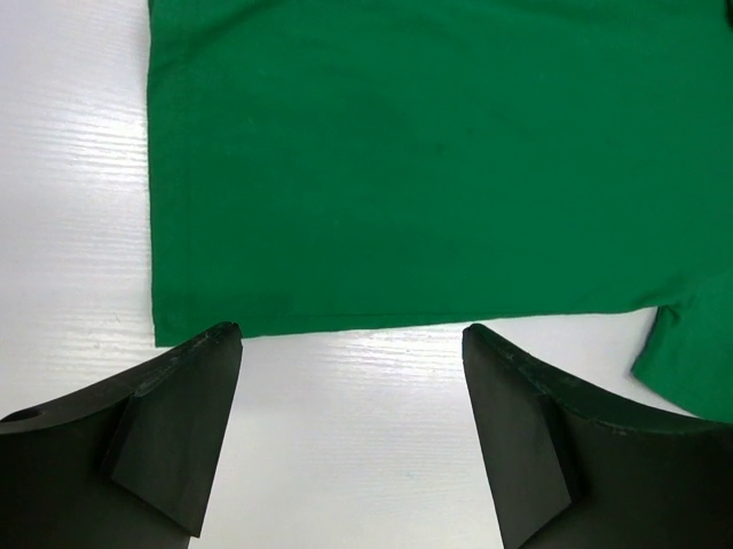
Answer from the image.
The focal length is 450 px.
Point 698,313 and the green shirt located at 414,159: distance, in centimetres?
They're about 27.2 cm apart.
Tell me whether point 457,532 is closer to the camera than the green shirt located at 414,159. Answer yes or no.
No.
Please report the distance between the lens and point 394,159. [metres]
Point 394,159 sits about 0.277 m away.
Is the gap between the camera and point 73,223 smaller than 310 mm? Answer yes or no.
Yes.
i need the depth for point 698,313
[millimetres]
Looks like 360 mm.
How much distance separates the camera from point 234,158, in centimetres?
It's about 25.2 cm away.
